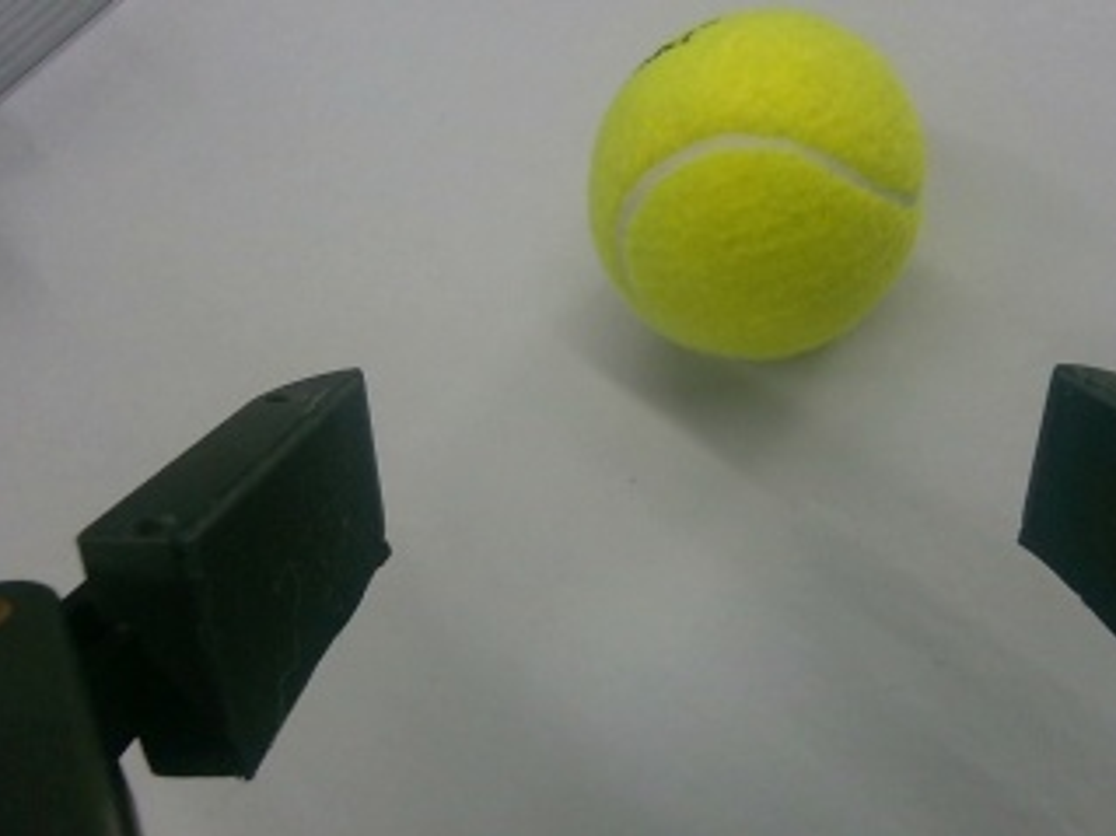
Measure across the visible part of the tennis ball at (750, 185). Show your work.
Actual size ≈ 5.9 cm
Opposite edges: (592, 185), (921, 185)
Apparent size = 921 − 592 = 329 px
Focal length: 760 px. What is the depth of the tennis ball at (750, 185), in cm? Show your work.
Distance from the camera = focal length × actual size / apparent size = 760 × 5.9 / 329 = 13.6 cm
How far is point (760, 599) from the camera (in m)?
0.153
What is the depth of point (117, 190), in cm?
25.6
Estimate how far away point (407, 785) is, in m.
0.153
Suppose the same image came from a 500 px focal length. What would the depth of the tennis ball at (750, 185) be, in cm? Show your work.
Distance from the camera = focal length × actual size / apparent size = 500 × 5.9 / 329 = 9.0 cm
